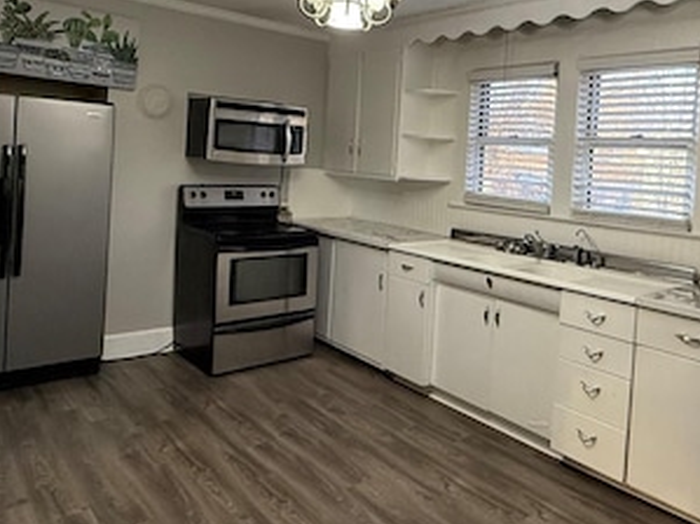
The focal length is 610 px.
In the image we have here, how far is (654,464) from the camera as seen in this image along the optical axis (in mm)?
2631

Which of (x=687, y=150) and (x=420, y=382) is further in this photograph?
(x=420, y=382)

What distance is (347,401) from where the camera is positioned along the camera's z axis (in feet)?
12.5

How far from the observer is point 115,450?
125 inches

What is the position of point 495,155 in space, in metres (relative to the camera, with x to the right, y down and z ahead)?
(1.03, -0.76, 4.09)

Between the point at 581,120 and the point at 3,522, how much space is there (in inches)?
133

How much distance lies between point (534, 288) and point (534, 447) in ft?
2.74

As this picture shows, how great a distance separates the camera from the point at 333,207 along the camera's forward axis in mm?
5317

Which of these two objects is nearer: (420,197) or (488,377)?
(488,377)

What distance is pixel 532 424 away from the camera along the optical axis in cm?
320

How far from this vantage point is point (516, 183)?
3.94m

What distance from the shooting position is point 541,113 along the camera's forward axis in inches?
146

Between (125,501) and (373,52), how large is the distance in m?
3.33

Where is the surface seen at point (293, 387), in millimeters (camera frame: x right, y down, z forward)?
(-318, 749, 4001)

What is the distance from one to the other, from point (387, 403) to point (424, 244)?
1.02m

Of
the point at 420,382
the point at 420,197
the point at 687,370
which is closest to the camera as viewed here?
the point at 687,370

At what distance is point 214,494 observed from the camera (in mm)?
2805

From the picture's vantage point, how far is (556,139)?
3.60 meters

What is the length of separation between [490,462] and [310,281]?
6.24 ft

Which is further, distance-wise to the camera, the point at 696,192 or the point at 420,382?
the point at 420,382

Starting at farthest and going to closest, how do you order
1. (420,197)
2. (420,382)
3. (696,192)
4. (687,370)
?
(420,197) → (420,382) → (696,192) → (687,370)

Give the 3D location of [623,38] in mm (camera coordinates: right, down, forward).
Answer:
(1573, -1279, 3180)

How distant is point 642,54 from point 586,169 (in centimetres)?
73
